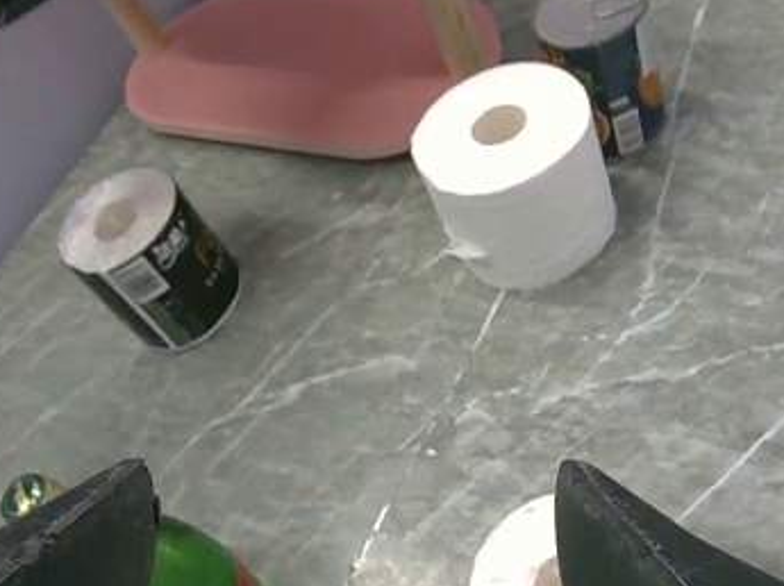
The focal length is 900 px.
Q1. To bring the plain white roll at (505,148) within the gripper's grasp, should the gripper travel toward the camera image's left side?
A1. no

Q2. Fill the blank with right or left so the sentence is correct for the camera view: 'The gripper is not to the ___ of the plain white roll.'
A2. right

